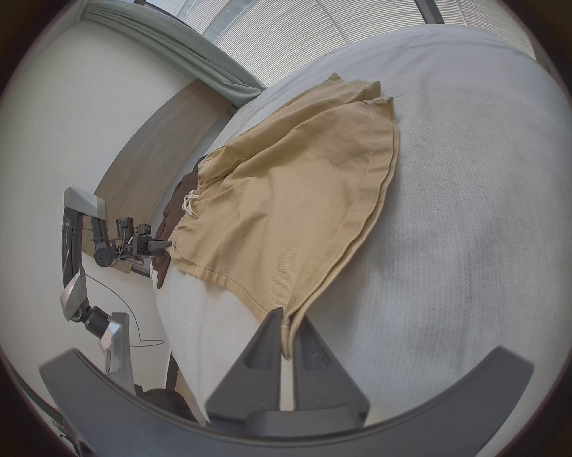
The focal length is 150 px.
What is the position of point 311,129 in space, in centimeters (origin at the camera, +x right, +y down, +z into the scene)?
(3.3, -12.4, 17.0)

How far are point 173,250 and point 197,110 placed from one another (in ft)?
3.832

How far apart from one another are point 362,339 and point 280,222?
0.118 m

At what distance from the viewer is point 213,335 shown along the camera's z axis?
15.5 cm

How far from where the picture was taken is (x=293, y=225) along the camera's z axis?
0.143 metres

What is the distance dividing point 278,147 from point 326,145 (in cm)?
7.3

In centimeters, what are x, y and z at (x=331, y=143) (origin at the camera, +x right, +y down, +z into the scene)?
(5.1, -9.4, 15.4)

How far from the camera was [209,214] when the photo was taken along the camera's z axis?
26.4 centimetres

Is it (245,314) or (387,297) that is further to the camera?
(245,314)

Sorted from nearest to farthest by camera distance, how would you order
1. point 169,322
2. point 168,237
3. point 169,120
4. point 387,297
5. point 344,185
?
point 387,297 → point 344,185 → point 169,322 → point 168,237 → point 169,120

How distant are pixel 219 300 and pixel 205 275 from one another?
4.4cm

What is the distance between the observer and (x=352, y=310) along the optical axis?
86mm

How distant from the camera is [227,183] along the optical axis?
0.262 metres

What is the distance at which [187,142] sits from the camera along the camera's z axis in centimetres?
87.3

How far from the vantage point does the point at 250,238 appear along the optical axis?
17.7cm

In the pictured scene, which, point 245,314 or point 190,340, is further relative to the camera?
point 190,340

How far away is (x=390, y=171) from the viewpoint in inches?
3.98

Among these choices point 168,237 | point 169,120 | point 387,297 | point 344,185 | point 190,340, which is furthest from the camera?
point 169,120

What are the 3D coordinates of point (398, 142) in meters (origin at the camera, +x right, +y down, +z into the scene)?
(0.101, -0.078, 0.107)

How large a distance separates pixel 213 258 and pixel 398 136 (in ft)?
0.821

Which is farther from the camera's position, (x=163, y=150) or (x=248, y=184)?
(x=163, y=150)

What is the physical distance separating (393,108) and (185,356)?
45.2 cm

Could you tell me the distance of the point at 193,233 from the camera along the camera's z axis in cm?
26.9
